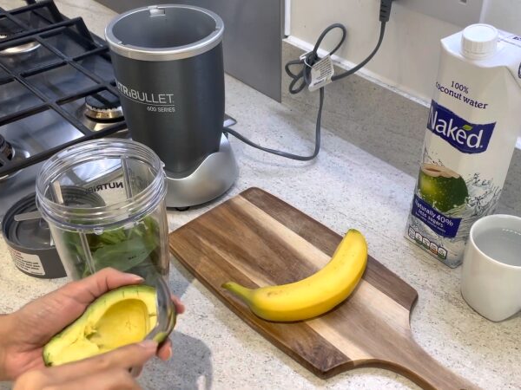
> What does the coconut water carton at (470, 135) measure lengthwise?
20.1 cm
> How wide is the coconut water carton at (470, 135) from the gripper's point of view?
7.6 cm
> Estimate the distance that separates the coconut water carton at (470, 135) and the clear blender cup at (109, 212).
31.3 cm
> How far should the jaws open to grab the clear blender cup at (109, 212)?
11.2 cm
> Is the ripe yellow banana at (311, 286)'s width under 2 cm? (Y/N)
N
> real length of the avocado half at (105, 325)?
10.0 cm
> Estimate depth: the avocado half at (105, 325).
73.2 cm
